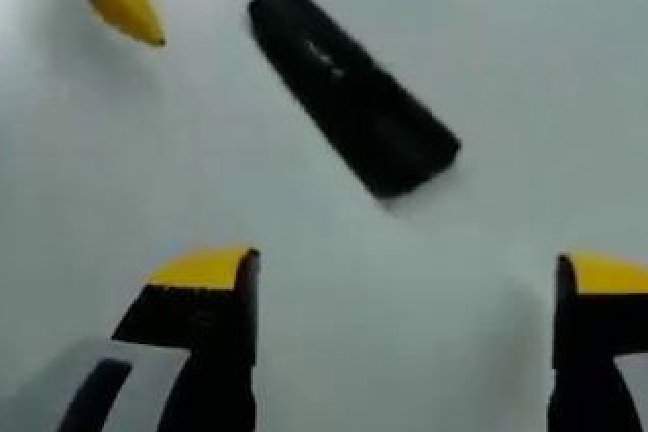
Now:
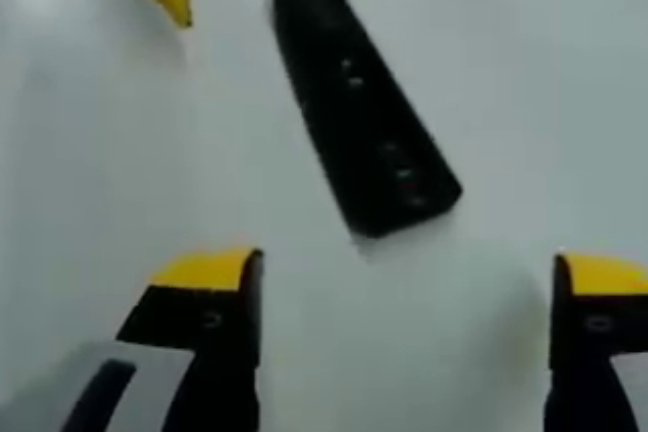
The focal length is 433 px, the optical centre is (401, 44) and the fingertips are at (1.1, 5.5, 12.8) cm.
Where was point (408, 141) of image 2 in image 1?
[401, 114]
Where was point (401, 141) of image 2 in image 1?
[393, 115]
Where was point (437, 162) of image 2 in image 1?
[431, 125]
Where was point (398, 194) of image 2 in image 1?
[401, 158]
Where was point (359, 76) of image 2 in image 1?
[341, 68]
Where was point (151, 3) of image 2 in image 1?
[118, 36]
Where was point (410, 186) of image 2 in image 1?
[410, 149]
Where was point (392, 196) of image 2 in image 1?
[397, 159]
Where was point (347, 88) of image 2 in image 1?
[332, 79]
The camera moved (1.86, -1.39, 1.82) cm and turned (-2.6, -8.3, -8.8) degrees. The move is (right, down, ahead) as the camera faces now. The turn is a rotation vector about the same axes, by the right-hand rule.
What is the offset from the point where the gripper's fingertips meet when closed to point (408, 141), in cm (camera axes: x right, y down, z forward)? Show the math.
Match in image 1: (401, 114)
Lens distortion: small
Without the rotation = (401, 114) rotated by (2.6, 8.3, 8.8) degrees = (454, 99)
Shift in x = 454 - 408 = 46 px
Pixels from centre = 454 - 401 = 53 px
Depth = (focal length * move right - pixels from centre * move ahead) / shift = (433 * 1.86 - 53 * 1.82) / 46 = (805.38 - 96.46) / 46 = 708.92 / 46 = 15.4 cm
Right of the camera = (x - centre x) * depth / focal length = (408 - 401) * 15.4 / 433 = 0.2 cm
Down from the camera = (y - centre y) * depth / focal length = (141 - 44) * 15.4 / 433 = 3.4 cm
Offset = (right, down, depth) - fingertips = (0.2, 3.4, 15.4) - (1.1, 5.5, 12.8) = (-0.9, -2.1, 2.6) cm
Between the fingers? no
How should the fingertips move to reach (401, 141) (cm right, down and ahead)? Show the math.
Match in image 1: (393, 115)
Lens distortion: small
Without the rotation = (393, 115) rotated by (2.6, 8.3, 8.8) degrees = (446, 98)
Shift in x = 446 - 401 = 45 px
Pixels from centre = 446 - 401 = 45 px
Depth = (focal length * move right - pixels from centre * move ahead) / shift = (433 * 1.86 - 45 * 1.82) / 45 = (805.38 - 81.9) / 45 = 723.48 / 45 = 16.1 cm
Right of the camera = (x - centre x) * depth / focal length = (401 - 401) * 16.1 / 433 = 0.0 cm
Down from the camera = (y - centre y) * depth / focal length = (141 - 44) * 16.1 / 433 = 3.6 cm
Offset = (right, down, depth) - fingertips = (0.0, 3.6, 16.1) - (1.1, 5.5, 12.8) = (-1.1, -1.9, 3.3) cm
Between the fingers? no
